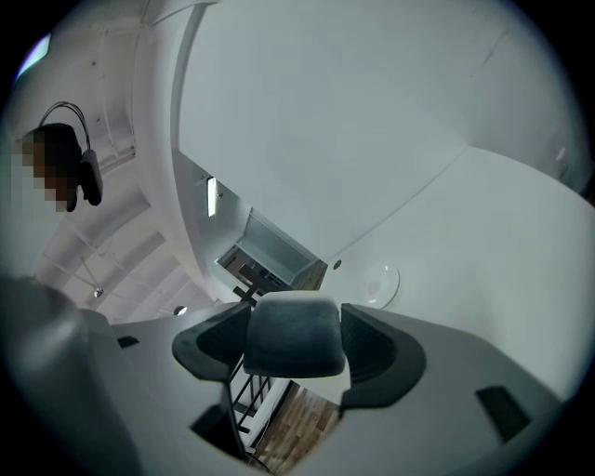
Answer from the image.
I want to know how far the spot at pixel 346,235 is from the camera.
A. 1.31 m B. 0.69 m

B

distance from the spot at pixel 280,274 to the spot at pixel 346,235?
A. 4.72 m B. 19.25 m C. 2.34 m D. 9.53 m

A

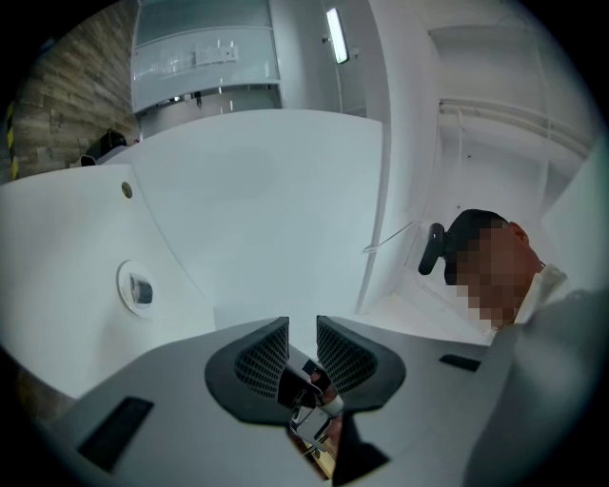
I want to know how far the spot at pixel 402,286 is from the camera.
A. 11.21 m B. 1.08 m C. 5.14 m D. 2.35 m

D

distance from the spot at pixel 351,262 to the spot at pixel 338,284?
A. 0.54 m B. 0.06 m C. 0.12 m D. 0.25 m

D

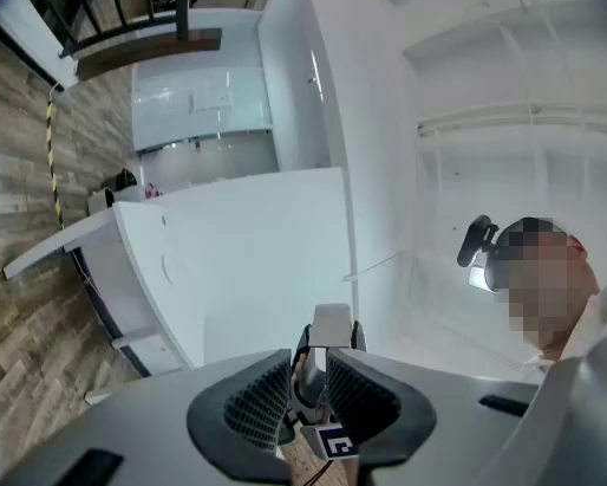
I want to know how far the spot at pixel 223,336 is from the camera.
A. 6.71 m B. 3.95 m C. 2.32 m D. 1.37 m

D

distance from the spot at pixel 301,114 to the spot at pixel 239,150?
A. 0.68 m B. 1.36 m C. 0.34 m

B

